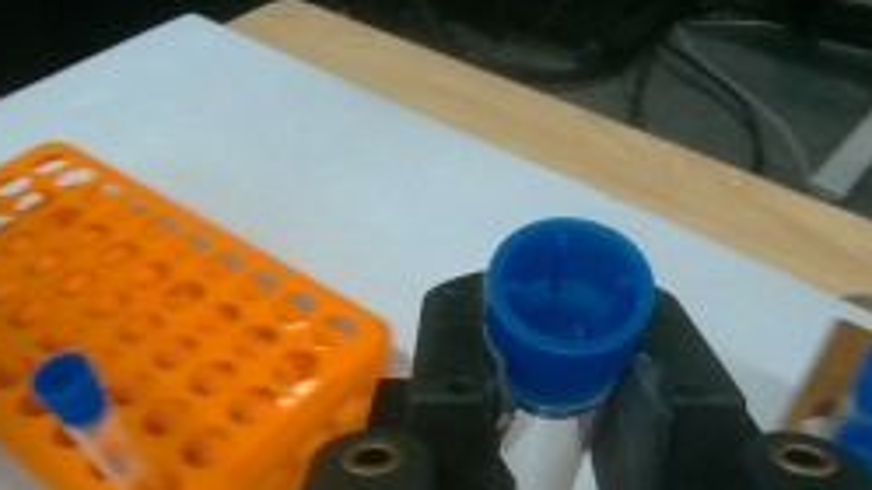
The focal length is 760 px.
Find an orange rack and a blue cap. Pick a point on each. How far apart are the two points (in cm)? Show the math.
Orange rack: at (54, 260), depth: about 34.4 cm
Blue cap: at (569, 281), depth: about 8.2 cm
Gap across the image: about 19.9 cm
Depth gap = 34.4 - 8.2 = 26.2 cm
Straight-line distance = sqrt(gap across the image^2 + depth gap^2) = sqrt(19.9^2 + 26.2^2) = 32.9 cm
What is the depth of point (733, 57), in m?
1.805
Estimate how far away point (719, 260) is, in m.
0.401
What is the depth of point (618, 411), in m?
0.086
